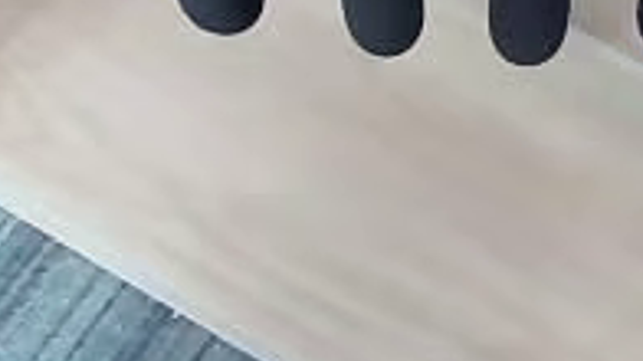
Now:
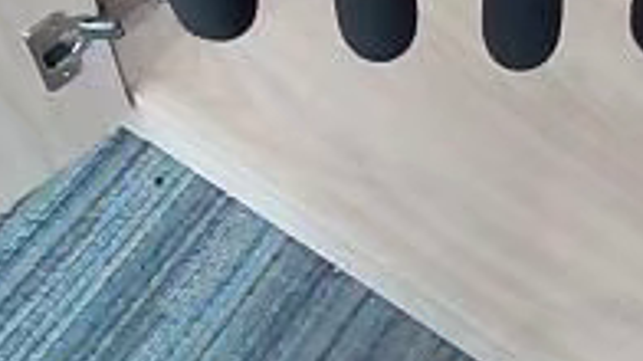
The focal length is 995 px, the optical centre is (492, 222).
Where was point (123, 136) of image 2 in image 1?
out of view
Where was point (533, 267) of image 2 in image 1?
[377, 301]
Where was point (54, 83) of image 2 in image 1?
out of view
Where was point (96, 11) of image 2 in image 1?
out of view
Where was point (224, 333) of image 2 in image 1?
out of view
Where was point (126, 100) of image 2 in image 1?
out of view
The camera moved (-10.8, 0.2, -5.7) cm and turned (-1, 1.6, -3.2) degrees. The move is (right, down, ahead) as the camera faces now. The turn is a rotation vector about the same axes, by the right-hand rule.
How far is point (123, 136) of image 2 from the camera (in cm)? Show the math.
Match in image 1: out of view, so can't triangulate
Estimated depth: about 66.5 cm
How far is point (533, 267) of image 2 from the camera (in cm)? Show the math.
Match in image 1: (377, 301)
Lens distortion: small
With the camera's turn undone = (377, 301) rotated by (1, -1.6, 3.2) degrees = (345, 276)
Disparity in x = 345 - 533 = -188 px
Pixels from centre = 345 - 492 = -147 px
Depth = (focal length * move right - pixels from centre * move ahead) / disparity = (995 * (-10.8) - (-147) * (-5.7)) / (-188) = (-10746 - 837.9) / (-188) = -11583.9 / (-188) = 61.6 cm
